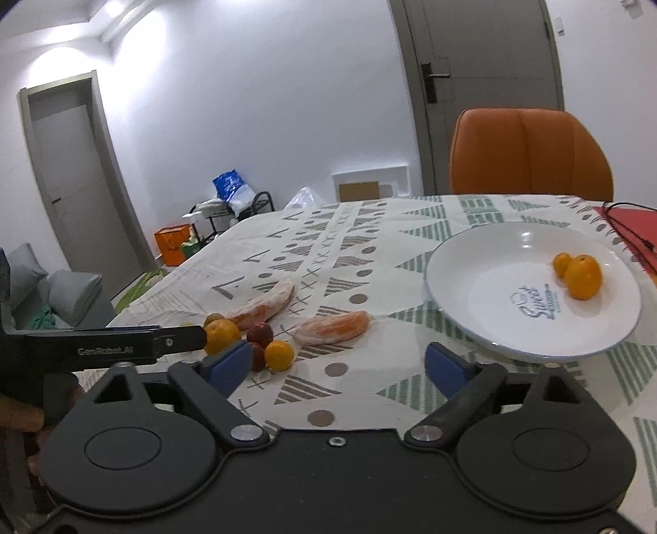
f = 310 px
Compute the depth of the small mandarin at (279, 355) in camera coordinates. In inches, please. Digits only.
9.3
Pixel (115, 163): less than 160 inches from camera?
yes
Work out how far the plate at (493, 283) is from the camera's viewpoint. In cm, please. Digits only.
27.2
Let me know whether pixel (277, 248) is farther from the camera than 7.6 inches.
yes
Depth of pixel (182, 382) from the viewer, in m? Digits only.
0.073
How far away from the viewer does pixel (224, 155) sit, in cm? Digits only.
191.8
